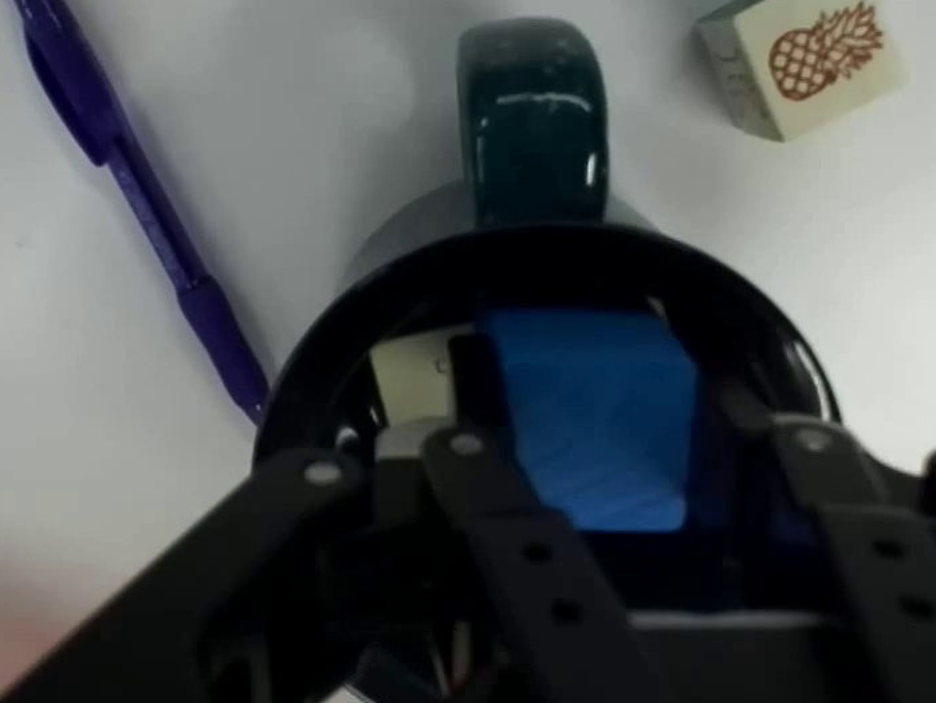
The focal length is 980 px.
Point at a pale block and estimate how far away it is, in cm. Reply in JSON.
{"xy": [413, 372], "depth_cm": 17.2}
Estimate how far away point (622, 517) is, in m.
0.151
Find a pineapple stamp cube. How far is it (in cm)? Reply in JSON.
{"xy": [810, 50], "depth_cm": 21.4}
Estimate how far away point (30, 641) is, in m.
0.290
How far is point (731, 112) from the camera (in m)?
0.246
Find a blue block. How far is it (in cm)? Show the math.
Position in the image: (594, 385)
Endpoints: (592, 311), (592, 531)
Size in pixels = 531 - 311 = 220 px
Real size ≈ 3.6 cm
Distance from the camera = focal length × real size / size in pixels = 980 × 3.6 / 220 = 16.0 cm
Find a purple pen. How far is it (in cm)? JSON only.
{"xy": [118, 145], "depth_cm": 24.7}
